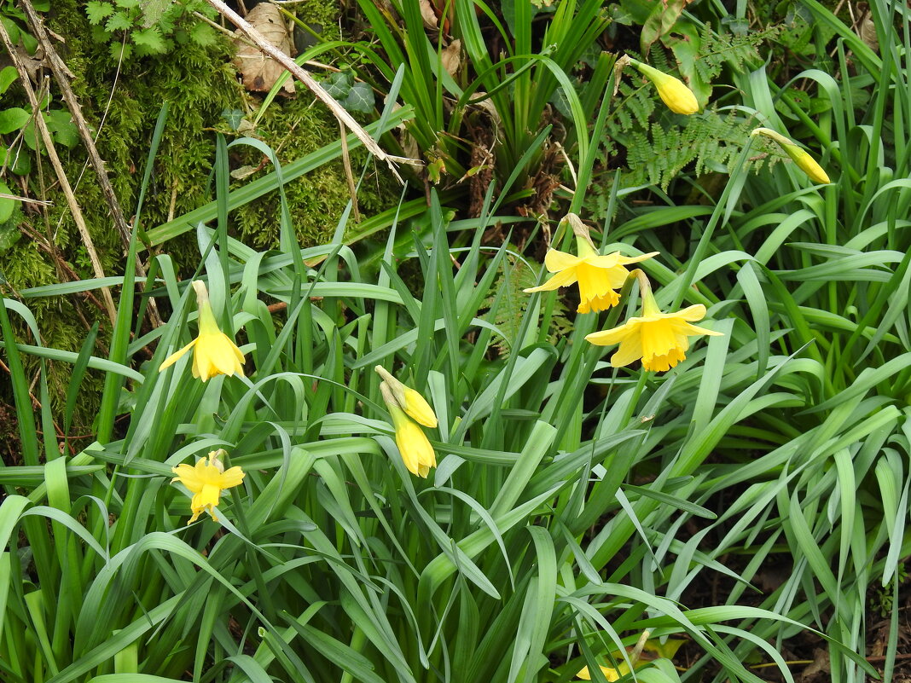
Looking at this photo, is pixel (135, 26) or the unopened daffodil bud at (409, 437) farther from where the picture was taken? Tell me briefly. The more distant is pixel (135, 26).
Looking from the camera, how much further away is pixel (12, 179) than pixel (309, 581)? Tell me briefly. About 165 millimetres.
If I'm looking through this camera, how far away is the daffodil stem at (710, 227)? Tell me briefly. It's about 682 millimetres away.
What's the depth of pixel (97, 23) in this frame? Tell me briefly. 900 millimetres or so.
